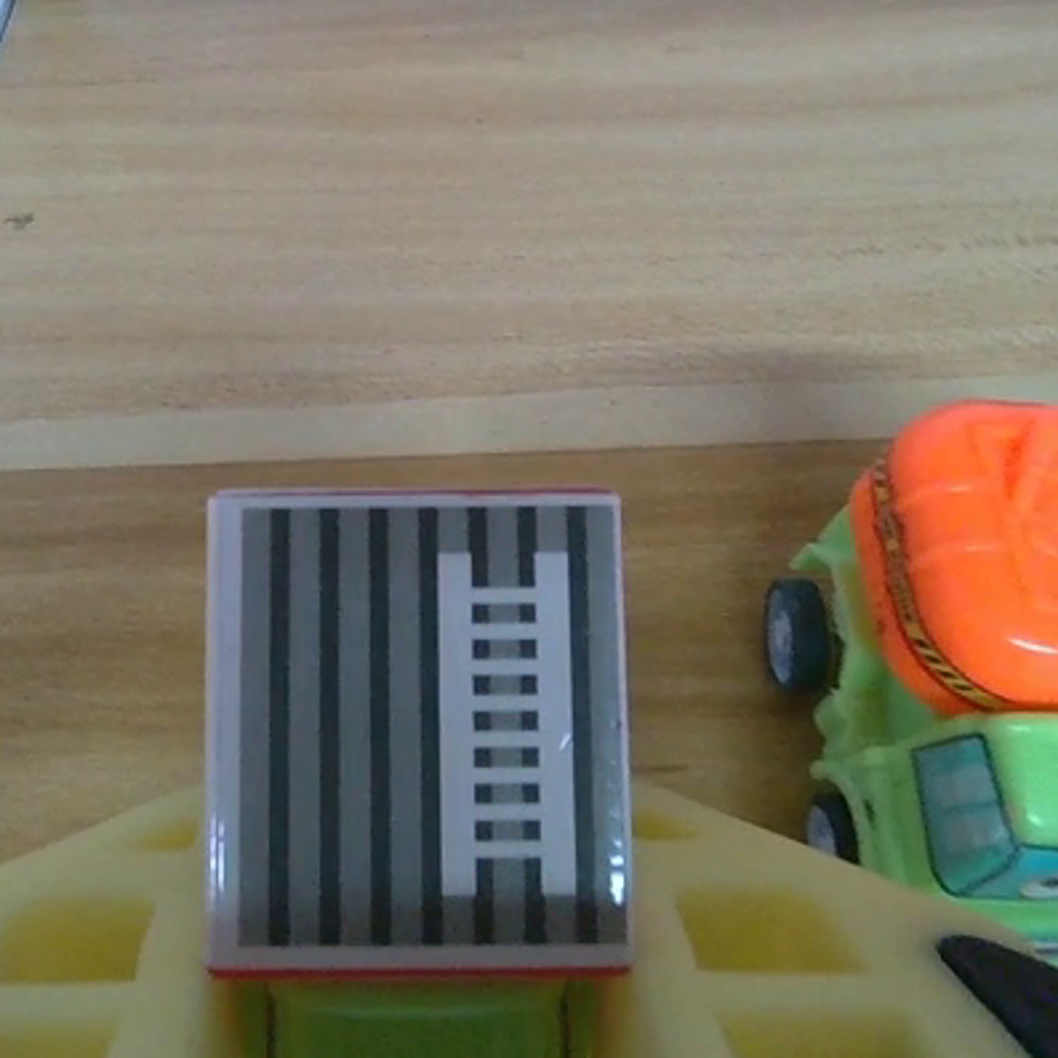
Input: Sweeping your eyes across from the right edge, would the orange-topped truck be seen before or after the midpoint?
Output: before
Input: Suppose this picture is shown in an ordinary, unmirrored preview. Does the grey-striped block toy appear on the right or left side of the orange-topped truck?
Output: left
